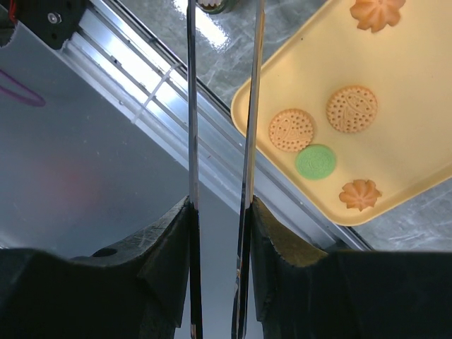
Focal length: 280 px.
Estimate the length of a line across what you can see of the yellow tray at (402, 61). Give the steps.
Real size ≈ 22.7 cm
Edge pixels: (354, 20), (354, 224)
Size in pixels = 224 − 20 = 204 px
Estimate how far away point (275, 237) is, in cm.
8.9
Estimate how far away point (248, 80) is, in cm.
28.5
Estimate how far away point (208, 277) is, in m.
0.46
